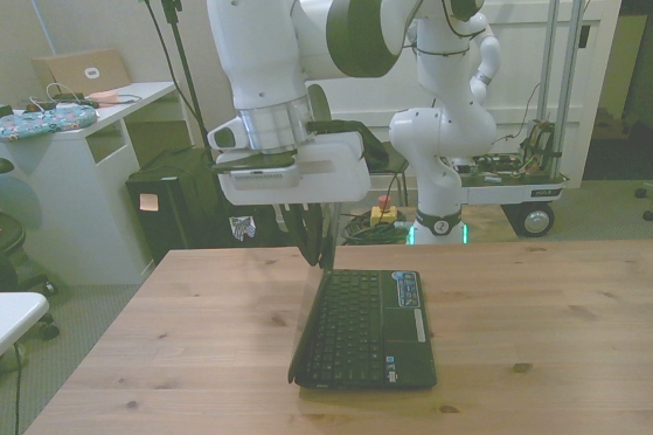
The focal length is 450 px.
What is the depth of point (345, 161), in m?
0.525
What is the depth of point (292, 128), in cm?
51.2
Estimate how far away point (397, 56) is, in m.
0.520
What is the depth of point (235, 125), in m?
0.522
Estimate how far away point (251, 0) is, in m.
0.446
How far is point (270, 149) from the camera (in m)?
0.534
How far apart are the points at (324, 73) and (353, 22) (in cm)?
8.2
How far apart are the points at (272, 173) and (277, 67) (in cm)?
12.8
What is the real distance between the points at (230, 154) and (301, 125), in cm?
10.4
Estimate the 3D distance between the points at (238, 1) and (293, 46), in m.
0.067
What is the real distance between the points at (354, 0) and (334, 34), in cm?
3.8
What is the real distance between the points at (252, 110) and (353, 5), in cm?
15.1
